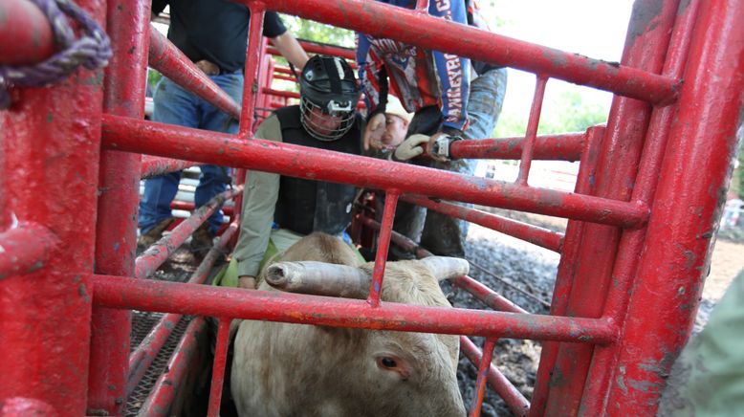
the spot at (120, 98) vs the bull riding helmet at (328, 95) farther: The bull riding helmet at (328, 95).
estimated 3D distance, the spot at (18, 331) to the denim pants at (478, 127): 1579 millimetres.
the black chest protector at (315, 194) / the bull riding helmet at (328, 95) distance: 474 millimetres.
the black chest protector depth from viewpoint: 2050 millimetres.
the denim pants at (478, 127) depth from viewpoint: 1956 millimetres.
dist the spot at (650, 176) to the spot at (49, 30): 985 millimetres.
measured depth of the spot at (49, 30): 656 millimetres.
